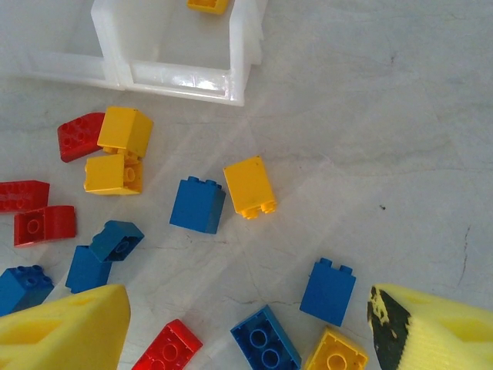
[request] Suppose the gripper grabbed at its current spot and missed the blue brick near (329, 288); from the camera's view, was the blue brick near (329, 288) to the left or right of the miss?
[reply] right
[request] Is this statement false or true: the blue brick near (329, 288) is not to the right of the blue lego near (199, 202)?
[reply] false
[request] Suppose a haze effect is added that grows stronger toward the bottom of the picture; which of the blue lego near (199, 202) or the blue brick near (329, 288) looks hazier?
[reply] the blue brick
